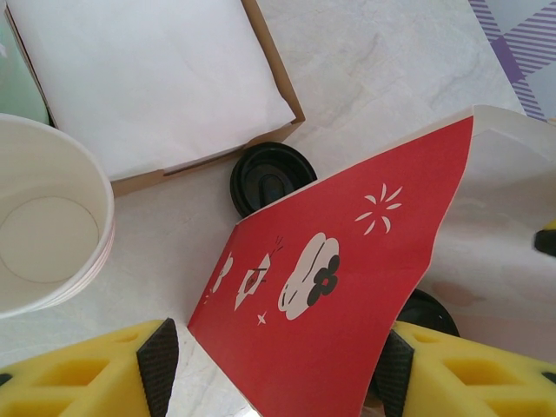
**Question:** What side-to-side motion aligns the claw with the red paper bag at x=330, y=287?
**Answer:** From here, 1.9cm right.

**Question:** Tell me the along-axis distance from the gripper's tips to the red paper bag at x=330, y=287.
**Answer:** The red paper bag at x=330, y=287: 2.6cm.

